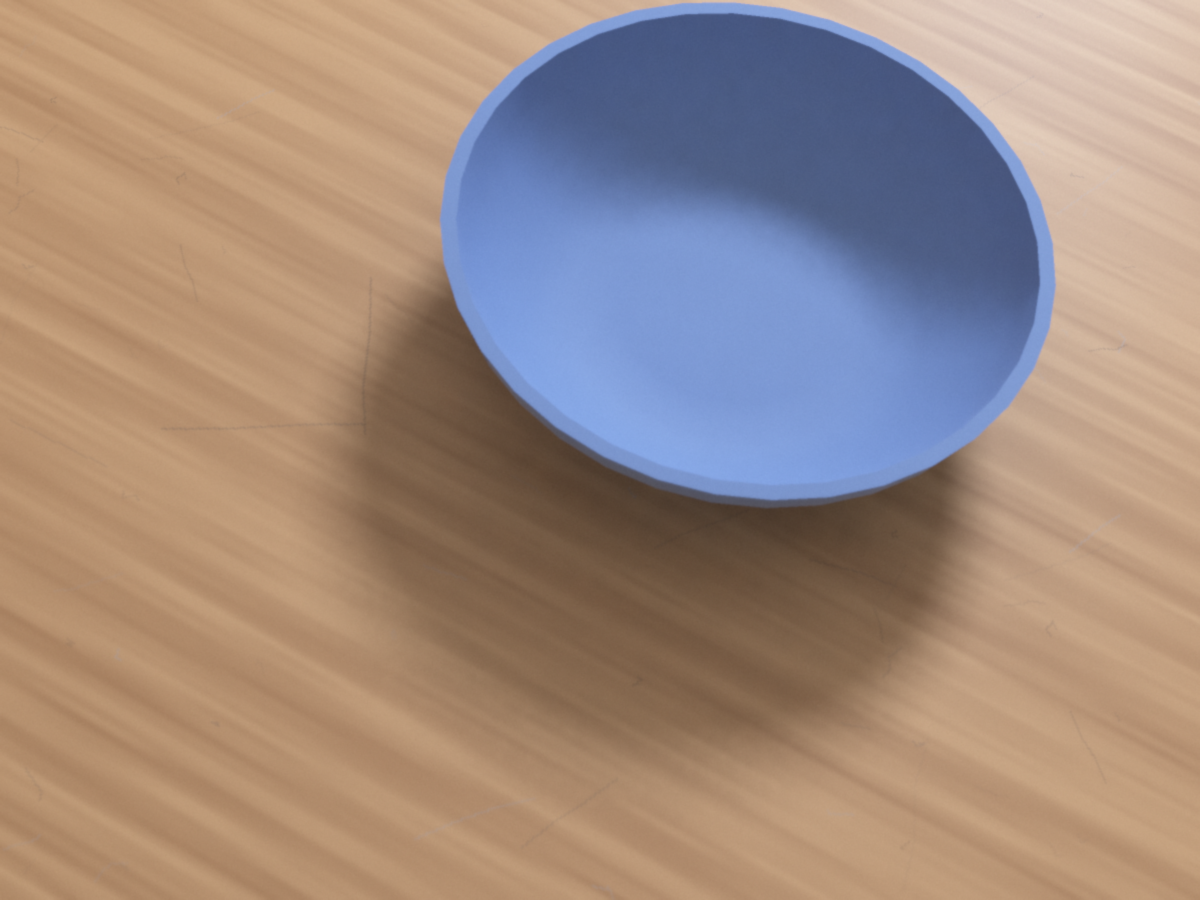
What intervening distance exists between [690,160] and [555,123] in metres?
0.031

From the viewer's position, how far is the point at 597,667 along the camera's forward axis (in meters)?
0.359

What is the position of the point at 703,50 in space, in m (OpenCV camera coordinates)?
(0.021, -0.082, 0.411)

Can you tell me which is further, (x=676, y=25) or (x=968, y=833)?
(x=676, y=25)

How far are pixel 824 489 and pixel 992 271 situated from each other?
2.82 inches

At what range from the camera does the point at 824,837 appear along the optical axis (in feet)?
1.136

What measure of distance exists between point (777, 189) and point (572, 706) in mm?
124

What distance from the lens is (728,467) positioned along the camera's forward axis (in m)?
0.374

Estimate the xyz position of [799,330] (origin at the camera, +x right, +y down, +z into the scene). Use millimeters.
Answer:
(40, -24, 397)

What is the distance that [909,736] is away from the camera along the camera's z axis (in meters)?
0.358

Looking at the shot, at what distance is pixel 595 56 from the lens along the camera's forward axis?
1.321 ft

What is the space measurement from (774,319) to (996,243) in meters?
0.046

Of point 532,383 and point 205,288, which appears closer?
point 532,383

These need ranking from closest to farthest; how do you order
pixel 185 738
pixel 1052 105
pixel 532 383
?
pixel 185 738, pixel 532 383, pixel 1052 105

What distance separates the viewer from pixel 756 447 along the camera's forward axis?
1.249 ft

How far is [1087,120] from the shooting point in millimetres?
439

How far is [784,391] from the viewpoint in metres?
0.389
